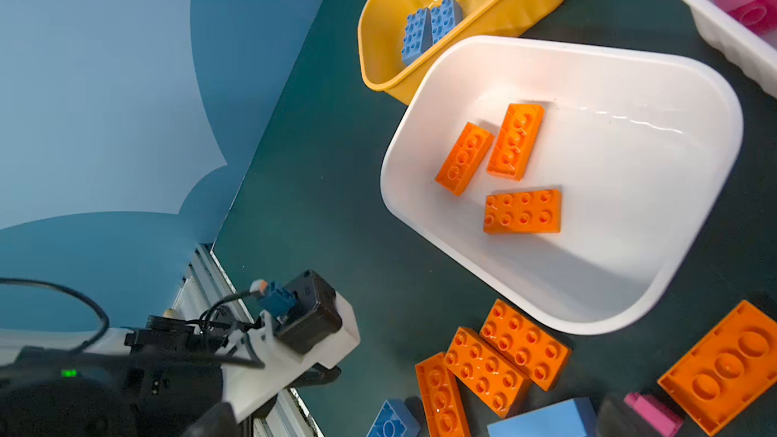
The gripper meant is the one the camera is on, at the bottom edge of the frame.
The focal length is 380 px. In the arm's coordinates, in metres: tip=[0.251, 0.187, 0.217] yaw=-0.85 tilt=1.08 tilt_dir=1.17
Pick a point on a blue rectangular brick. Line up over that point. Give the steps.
Blue rectangular brick: at (557, 428)
Where the gripper would land: (611, 406)
Gap right in the image ≈ -0.027 m
Gap up in the image ≈ -0.011 m
Image right, in the arm's axes = (cos(yaw), sin(yaw)) = (cos(-0.85), sin(-0.85)) = (0.660, -0.751)
Image up, in the arm's axes = (-sin(yaw), cos(yaw)) = (0.751, 0.660)
Move = gap right × image right + gap up × image up = -0.027 × (0.660, -0.751) + (-0.011) × (0.751, 0.660) = (-0.026, 0.013) m
Goal = tip + move = (0.251, 0.187) + (-0.026, 0.013) = (0.225, 0.200) m
Distance to move = √((-0.026)² + 0.013²) = 0.029 m
Lined up already (within 0.02 m)? 0.029 ≥ 0.02, so no
